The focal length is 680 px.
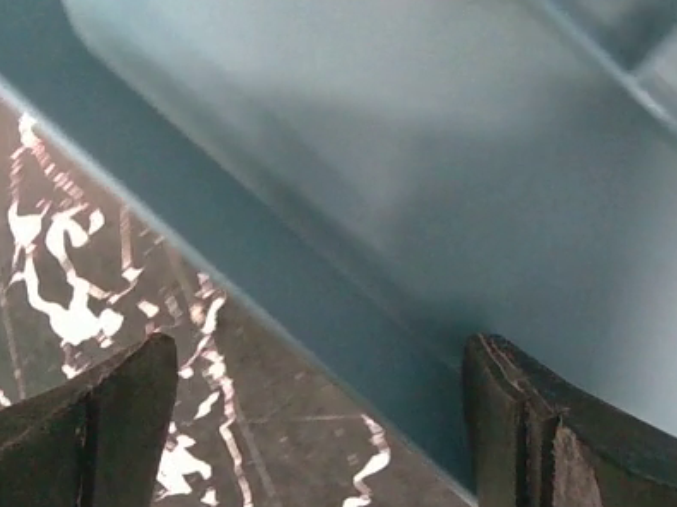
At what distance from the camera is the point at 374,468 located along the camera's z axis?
0.178 metres

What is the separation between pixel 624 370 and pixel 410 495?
0.068 metres

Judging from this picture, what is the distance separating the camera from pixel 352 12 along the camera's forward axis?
0.424 ft

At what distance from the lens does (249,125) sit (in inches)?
5.77

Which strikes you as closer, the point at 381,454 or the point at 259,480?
the point at 381,454

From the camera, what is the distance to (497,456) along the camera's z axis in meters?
0.115

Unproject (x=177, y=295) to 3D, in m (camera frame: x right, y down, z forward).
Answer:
(-0.042, 0.011, 0.176)

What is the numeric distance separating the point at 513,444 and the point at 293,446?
9.2cm

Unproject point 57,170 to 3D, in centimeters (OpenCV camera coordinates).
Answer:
(-7.1, -2.1, 17.2)

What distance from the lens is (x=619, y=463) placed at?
0.236 feet

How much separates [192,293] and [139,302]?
0.059ft

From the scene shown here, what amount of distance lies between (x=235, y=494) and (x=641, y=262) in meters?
0.135

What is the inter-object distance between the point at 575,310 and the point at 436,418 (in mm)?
38

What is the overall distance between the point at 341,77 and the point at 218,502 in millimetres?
137

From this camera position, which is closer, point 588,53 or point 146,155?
point 588,53

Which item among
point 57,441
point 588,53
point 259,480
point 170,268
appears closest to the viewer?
point 57,441

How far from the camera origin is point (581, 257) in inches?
5.29

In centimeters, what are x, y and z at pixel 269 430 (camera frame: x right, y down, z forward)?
(-1.9, 4.9, 18.5)

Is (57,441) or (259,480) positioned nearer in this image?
(57,441)

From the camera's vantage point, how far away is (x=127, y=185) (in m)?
0.140

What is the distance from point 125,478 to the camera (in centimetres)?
11.5

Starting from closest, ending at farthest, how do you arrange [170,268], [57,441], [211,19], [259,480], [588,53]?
1. [57,441]
2. [588,53]
3. [211,19]
4. [170,268]
5. [259,480]

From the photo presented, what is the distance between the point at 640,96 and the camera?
11.8cm
